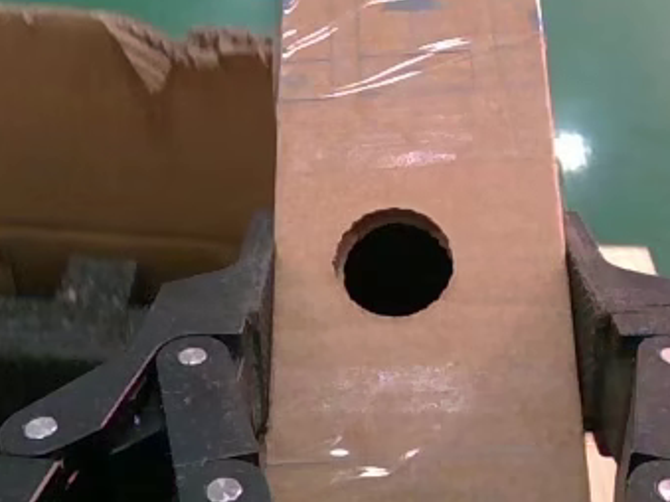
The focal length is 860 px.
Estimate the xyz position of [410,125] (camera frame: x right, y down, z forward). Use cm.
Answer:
(1.4, -2.3, 15.6)

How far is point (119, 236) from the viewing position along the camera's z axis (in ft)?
1.650

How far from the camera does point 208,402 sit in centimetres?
10.7

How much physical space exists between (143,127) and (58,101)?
0.142 feet

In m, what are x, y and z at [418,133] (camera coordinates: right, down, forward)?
(0.015, -0.021, 0.155)

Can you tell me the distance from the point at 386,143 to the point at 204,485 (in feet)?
0.261

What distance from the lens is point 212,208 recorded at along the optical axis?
48.5 cm

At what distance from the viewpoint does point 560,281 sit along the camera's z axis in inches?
5.65

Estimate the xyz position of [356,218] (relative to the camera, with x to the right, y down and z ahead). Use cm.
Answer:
(0.4, -0.6, 15.0)

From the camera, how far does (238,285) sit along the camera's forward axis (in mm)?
133

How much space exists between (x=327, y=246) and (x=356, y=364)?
2.1 cm

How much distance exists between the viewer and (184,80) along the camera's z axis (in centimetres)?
42.8

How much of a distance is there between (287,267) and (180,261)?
37.5cm

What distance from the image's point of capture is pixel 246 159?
0.461 metres

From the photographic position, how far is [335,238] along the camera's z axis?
149 mm

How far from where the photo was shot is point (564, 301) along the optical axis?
5.61 inches
